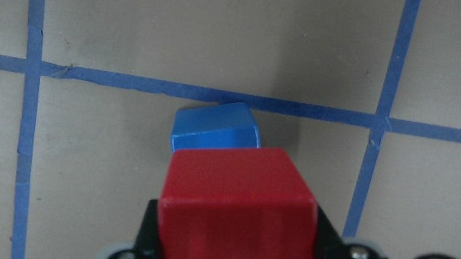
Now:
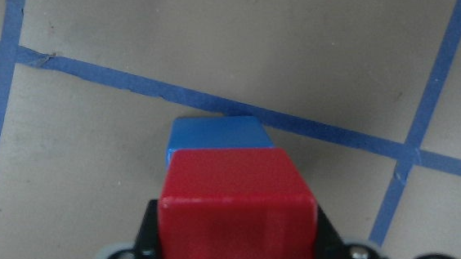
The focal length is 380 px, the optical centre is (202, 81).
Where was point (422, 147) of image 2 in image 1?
[391, 116]
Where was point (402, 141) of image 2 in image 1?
[373, 112]
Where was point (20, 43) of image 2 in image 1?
[43, 59]
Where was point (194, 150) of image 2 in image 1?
[192, 134]
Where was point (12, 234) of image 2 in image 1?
[51, 218]
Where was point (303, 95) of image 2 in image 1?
[284, 80]
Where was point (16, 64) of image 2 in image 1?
[41, 77]
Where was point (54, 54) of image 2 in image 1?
[71, 65]
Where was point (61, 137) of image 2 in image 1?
[84, 134]
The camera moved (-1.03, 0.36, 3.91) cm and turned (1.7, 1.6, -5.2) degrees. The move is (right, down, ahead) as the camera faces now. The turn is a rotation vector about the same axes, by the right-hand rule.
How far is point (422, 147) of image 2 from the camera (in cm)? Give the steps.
Same point in image 1: (391, 116)
Lens distortion: small
Without the rotation = (391, 116) rotated by (-1.7, -1.6, 5.2) degrees = (374, 143)
Disparity in x = 374 - 422 = -48 px
Pixels from centre = 374 - 202 = 172 px
Depth = (focal length × move right - pixels from centre × move ahead) / disparity = (380 × (-1.03) - 172 × 3.91) / (-48) = (-391.4 - 672.52) / (-48) = -1063.92 / (-48) = 22.2 cm
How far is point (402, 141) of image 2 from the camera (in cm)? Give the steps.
Same point in image 1: (373, 112)
Lens distortion: small
Without the rotation = (373, 112) rotated by (-1.7, -1.6, 5.2) degrees = (357, 138)
Disparity in x = 357 - 402 = -45 px
Pixels from centre = 357 - 202 = 155 px
Depth = (focal length × move right - pixels from centre × move ahead) / disparity = (380 × (-1.03) - 155 × 3.91) / (-45) = (-391.4 - 606.05) / (-45) = -997.45 / (-45) = 22.2 cm
